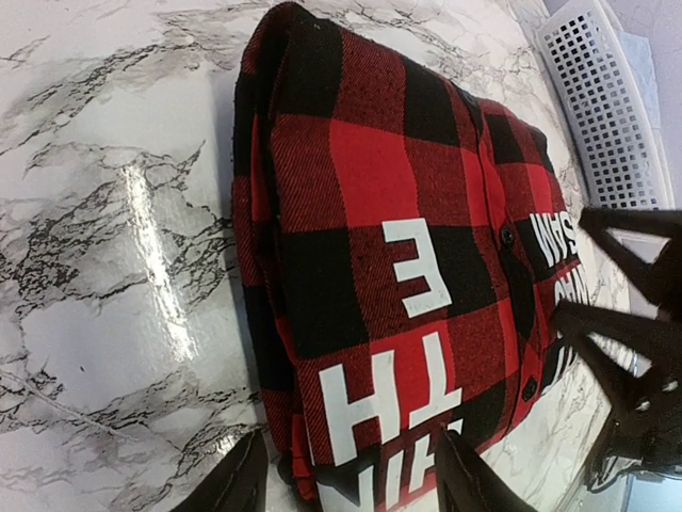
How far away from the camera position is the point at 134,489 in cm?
10.4

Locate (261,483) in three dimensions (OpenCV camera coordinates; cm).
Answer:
(-2.5, 6.3, 8.8)

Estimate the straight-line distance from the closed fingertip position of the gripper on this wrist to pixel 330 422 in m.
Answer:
0.017

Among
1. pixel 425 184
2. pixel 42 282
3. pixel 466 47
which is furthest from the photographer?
pixel 466 47

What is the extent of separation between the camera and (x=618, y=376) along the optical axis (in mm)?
132

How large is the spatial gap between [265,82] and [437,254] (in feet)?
0.303

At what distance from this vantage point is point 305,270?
11.0 centimetres

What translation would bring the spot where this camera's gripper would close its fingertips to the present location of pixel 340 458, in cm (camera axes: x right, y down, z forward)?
(-0.3, 1.3, 1.8)

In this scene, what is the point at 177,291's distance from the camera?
0.410 feet

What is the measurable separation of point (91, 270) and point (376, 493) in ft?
0.457

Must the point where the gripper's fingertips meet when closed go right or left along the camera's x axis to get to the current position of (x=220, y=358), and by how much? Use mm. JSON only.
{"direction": "left", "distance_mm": 51}

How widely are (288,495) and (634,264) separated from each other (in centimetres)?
23.2

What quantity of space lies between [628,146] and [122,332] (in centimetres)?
46.4

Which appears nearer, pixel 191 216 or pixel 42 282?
pixel 42 282

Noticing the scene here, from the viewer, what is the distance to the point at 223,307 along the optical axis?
0.134 metres

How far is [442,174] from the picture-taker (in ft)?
0.505

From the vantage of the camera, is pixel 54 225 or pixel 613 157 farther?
pixel 613 157

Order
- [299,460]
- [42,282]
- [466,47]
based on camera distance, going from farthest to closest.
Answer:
[466,47] > [299,460] > [42,282]

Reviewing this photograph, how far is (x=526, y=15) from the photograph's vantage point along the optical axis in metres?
0.363

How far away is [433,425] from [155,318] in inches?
4.60

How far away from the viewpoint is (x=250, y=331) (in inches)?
5.22

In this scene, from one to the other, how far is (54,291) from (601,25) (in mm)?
489

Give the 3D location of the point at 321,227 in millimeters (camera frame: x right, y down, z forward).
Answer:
(-8, -11, 113)

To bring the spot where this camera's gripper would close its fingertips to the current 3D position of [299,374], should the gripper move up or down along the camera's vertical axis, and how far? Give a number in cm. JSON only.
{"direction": "up", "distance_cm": 1.9}

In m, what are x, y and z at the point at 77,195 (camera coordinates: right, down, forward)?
(-0.099, -0.025, 0.105)

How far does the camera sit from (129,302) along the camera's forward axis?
4.49 inches

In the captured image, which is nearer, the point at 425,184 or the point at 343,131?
the point at 343,131
